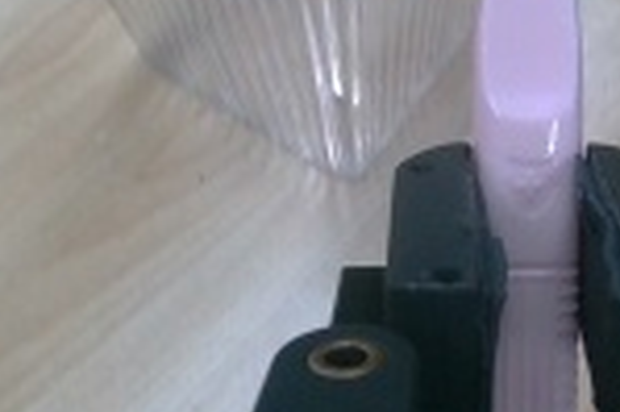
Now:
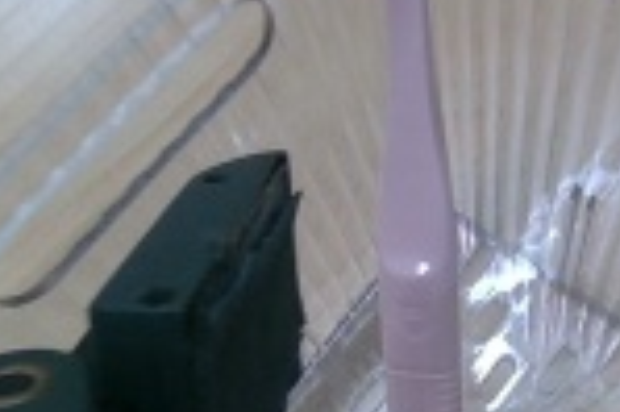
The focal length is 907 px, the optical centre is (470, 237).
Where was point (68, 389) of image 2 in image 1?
on the gripper
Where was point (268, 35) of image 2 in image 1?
out of view
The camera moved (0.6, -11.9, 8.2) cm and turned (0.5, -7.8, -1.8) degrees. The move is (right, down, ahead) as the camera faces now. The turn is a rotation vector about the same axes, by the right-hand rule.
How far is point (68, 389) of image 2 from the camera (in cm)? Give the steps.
In image 1: it moves with the camera, so can't triangulate
Depth by eye ~ 7.3 cm
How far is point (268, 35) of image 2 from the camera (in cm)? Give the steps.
In image 1: out of view, so can't triangulate
Depth by eye ~ 13.7 cm
